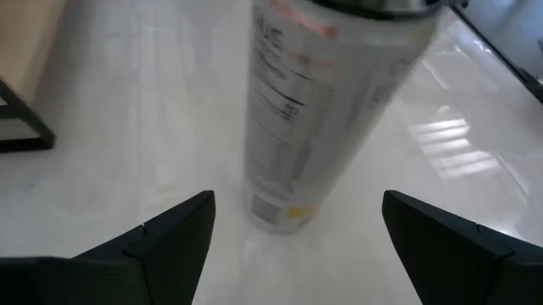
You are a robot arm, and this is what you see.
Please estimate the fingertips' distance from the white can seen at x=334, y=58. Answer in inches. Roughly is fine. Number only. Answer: 2
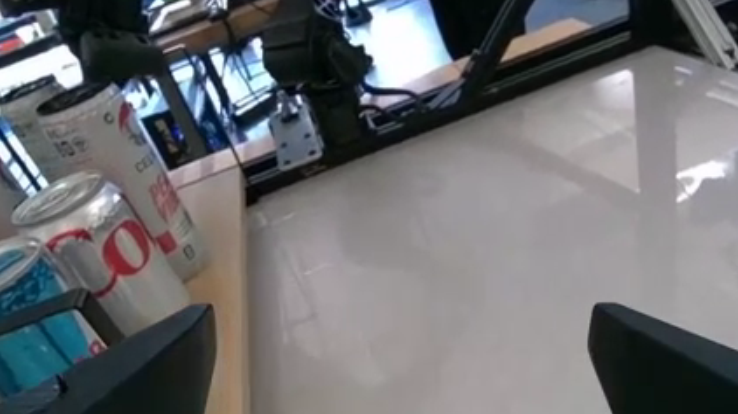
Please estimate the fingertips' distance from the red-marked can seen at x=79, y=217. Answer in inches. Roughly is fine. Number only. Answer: 10
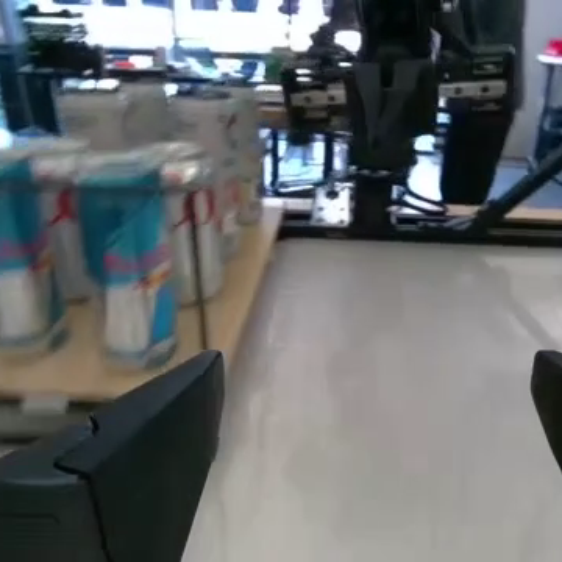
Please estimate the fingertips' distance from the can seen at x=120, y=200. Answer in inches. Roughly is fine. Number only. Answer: 9
